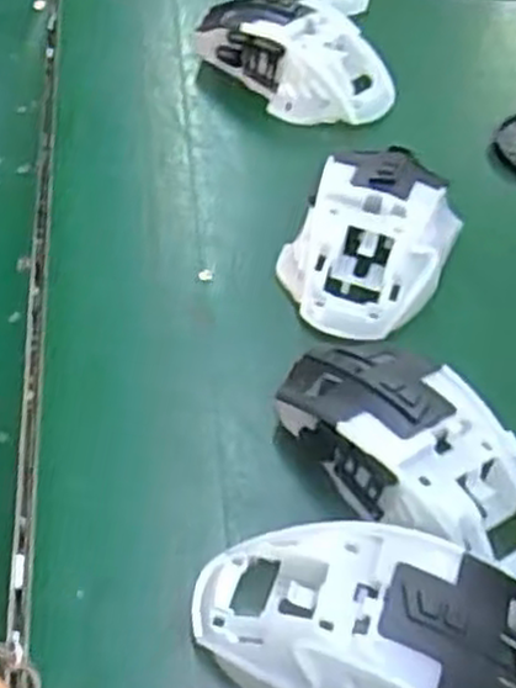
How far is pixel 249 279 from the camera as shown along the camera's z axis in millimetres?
418

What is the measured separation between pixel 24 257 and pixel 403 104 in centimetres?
22.6

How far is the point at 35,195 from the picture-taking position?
1.464 ft

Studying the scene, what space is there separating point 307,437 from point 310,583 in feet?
0.223

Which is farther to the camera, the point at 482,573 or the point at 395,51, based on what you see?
the point at 395,51

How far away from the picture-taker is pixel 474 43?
554 mm

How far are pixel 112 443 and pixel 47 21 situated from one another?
30.7cm

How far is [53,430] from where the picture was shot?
0.360m

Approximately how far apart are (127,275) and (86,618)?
170mm

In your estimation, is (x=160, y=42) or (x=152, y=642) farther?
(x=160, y=42)

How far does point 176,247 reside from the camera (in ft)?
1.395

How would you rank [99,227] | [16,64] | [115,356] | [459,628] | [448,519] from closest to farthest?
[459,628], [448,519], [115,356], [99,227], [16,64]

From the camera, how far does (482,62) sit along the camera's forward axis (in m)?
0.543

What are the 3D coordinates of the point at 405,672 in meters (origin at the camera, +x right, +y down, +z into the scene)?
(0.043, 0.095, 0.263)

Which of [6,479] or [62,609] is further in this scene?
[6,479]

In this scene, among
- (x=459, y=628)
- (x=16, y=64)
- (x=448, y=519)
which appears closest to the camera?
(x=459, y=628)

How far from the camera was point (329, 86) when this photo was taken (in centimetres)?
48.7

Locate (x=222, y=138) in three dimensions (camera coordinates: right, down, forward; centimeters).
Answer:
(-1.9, -10.6, 48.8)

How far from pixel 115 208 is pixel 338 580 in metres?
0.234

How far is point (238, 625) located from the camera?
284 millimetres

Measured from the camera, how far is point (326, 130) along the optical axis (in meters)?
0.495

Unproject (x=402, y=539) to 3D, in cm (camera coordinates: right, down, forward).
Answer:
(4.5, 6.2, 29.0)
